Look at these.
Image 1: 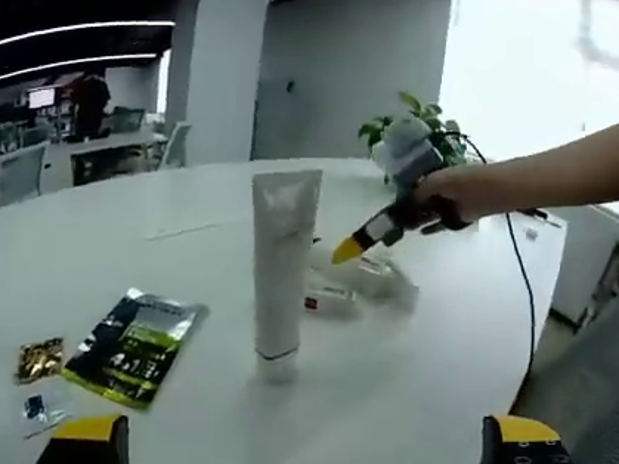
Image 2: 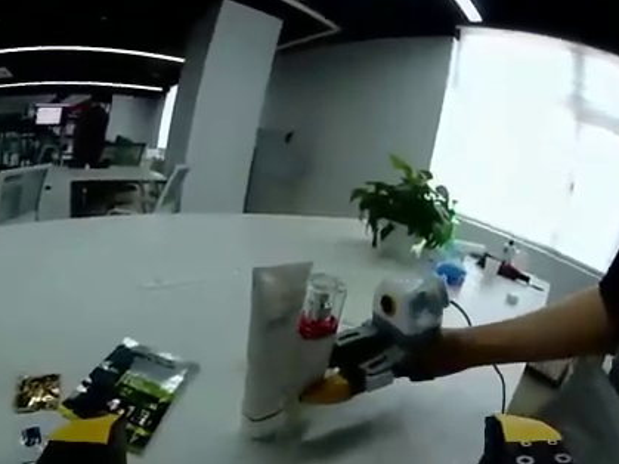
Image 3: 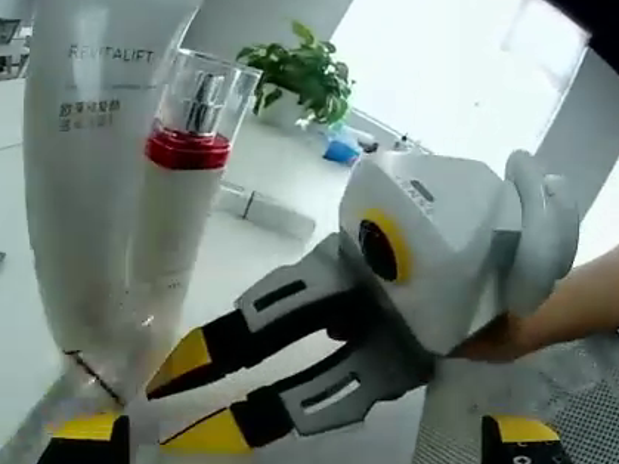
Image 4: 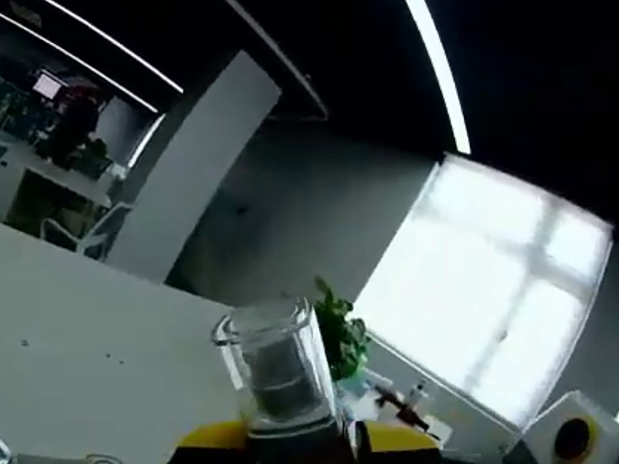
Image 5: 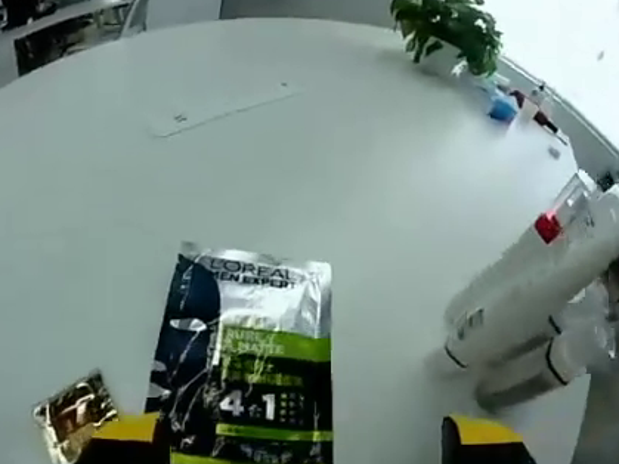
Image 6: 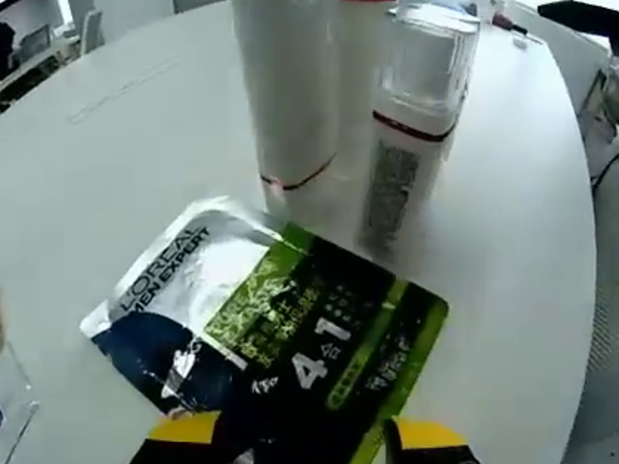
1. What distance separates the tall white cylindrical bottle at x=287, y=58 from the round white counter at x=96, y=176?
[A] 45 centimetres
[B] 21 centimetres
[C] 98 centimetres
B
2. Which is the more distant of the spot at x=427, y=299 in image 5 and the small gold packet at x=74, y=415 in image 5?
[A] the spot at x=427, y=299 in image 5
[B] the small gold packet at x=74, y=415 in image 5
A
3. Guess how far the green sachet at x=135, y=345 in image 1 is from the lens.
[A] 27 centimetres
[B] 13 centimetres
A
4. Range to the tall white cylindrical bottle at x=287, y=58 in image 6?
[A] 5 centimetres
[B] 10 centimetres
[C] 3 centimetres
B
